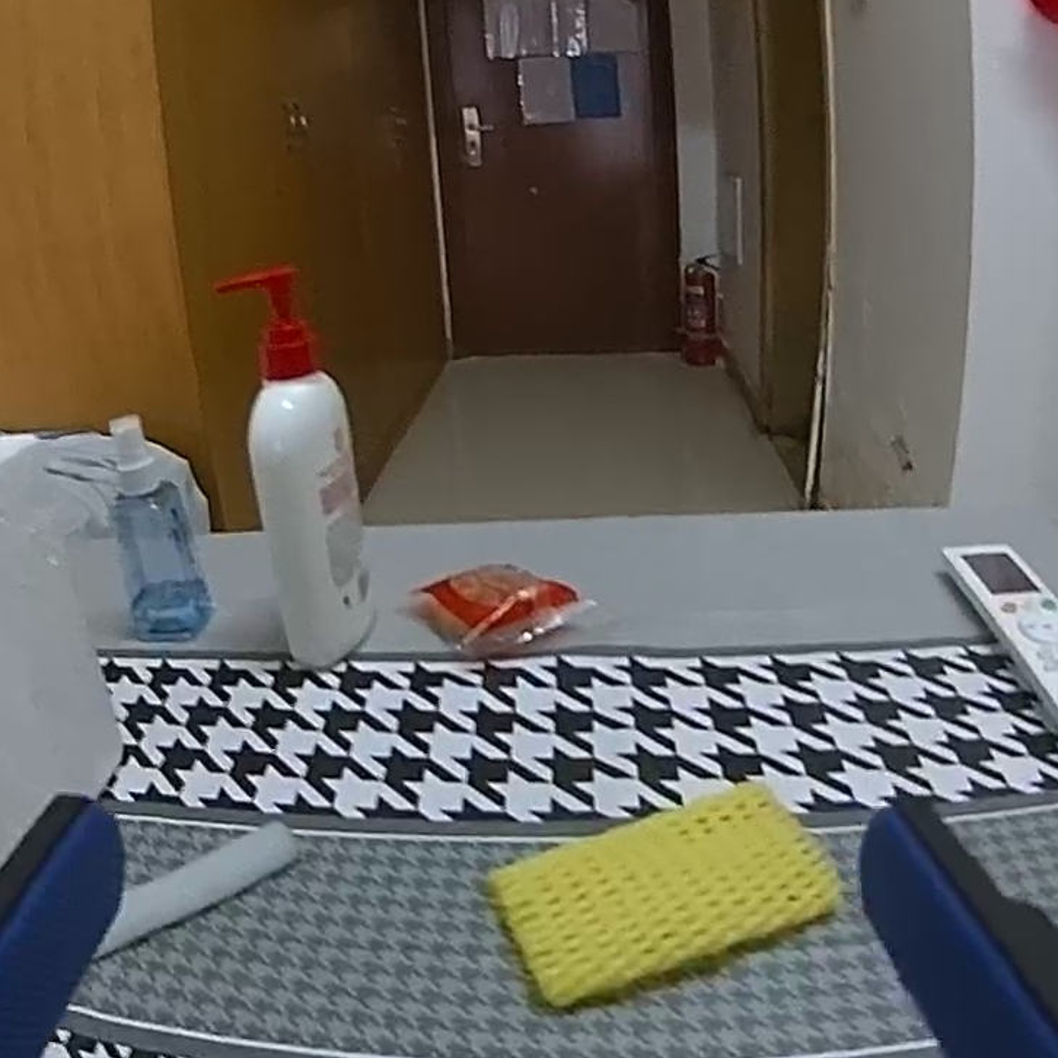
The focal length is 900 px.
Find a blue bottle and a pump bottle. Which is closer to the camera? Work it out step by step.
Blue bottle: at (158, 555), depth ≈ 47.7 cm
Pump bottle: at (311, 519), depth ≈ 42.1 cm
Compare the depths: 42.1 < 47.7
Closer to the camera: pump bottle
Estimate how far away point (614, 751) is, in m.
0.38
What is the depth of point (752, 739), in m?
0.38
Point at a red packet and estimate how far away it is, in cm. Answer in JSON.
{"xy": [497, 606], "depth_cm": 45.4}
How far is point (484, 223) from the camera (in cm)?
371.7
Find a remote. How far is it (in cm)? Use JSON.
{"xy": [1051, 650], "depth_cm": 37.3}
